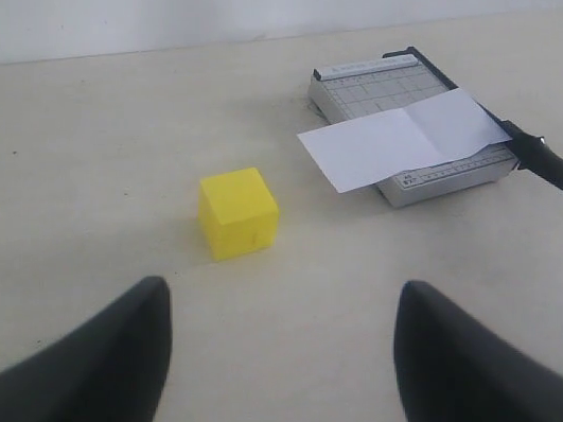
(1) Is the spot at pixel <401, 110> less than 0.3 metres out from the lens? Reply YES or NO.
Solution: NO.
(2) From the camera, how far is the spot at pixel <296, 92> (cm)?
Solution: 71.0 centimetres.
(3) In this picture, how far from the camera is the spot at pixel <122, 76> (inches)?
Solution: 26.6 inches.
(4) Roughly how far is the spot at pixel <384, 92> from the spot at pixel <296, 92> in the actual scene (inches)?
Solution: 4.8 inches.
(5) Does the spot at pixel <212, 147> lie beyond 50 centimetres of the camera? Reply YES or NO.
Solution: YES.
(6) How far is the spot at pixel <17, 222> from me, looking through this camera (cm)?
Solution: 51.0 centimetres.
